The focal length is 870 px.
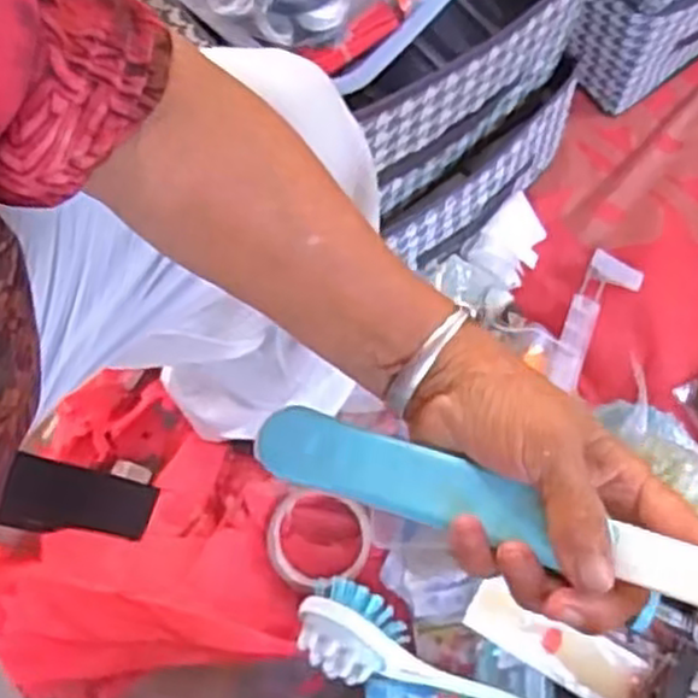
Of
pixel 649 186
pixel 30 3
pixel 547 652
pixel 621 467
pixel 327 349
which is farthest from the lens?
pixel 649 186

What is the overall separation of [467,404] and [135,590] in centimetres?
46.1

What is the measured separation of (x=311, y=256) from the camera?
1.183 feet

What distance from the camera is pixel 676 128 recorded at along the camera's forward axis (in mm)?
915

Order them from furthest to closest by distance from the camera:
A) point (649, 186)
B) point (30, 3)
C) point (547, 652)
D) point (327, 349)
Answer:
point (649, 186) → point (547, 652) → point (327, 349) → point (30, 3)

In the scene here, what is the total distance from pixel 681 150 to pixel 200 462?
23.37 inches

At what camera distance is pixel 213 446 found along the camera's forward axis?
82.9cm

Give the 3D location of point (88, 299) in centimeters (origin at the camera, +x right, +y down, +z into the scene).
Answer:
(-12.7, -2.6, 43.1)

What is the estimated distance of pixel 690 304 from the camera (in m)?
0.855

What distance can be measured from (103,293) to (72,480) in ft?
0.343

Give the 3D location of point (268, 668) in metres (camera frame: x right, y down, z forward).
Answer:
(-0.067, 0.265, 0.788)

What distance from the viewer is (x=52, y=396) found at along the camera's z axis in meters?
0.456

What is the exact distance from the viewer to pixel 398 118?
0.588 m

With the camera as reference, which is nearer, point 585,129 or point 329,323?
point 329,323

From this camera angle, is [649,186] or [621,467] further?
[649,186]

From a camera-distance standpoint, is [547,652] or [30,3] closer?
[30,3]

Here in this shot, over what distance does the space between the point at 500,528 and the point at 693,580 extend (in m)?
0.069

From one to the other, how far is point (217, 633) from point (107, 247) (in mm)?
420

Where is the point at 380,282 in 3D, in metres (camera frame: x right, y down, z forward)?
(0.013, -0.029, 0.361)

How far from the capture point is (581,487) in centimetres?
31.8

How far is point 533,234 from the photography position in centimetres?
85.4

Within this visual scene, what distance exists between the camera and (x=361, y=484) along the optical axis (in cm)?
36.1
